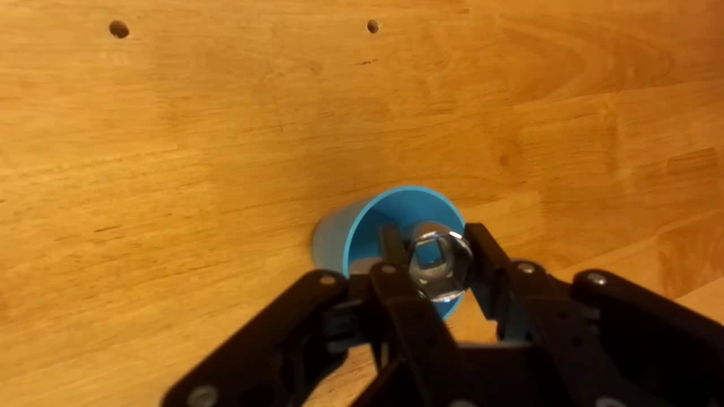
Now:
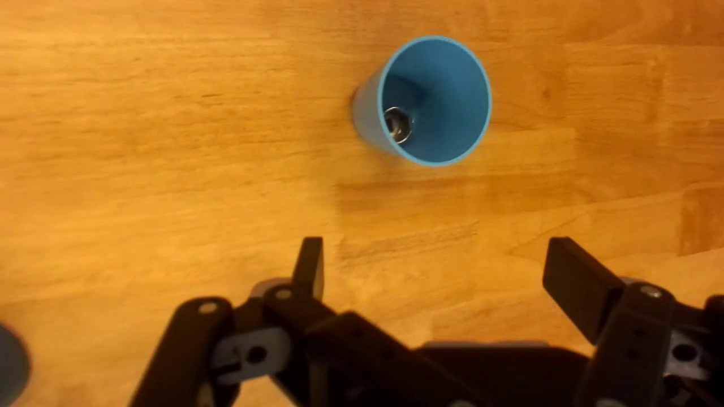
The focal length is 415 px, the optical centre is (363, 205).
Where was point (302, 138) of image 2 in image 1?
[232, 259]
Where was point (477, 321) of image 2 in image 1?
out of view
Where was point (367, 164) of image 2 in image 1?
hidden
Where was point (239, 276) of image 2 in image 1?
out of view
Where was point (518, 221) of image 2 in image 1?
hidden
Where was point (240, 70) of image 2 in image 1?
[143, 193]
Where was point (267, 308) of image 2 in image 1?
on the gripper
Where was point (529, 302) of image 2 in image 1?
hidden
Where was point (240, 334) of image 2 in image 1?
on the gripper
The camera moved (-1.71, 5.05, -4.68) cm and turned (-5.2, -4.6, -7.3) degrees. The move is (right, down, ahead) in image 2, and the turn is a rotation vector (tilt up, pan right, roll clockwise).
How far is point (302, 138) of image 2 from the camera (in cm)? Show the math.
In image 1: (232, 259)
Lens distortion: small
Without the rotation = (232, 259) rotated by (5.2, 4.6, 7.3) degrees = (265, 206)
Shift in y = 206 - 138 = 68 px
Pixels from centre = 206 - 205 = 1 px
Depth = (focal length * move down - pixels from centre * move ahead) / shift = (415 * 5.05 - 1 * (-4.68)) / 68 = (2095.75 - (-4.68)) / 68 = 2100.43 / 68 = 30.9 cm
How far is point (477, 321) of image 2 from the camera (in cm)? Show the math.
In image 1: out of view, so can't triangulate
Depth ≈ 39.3 cm
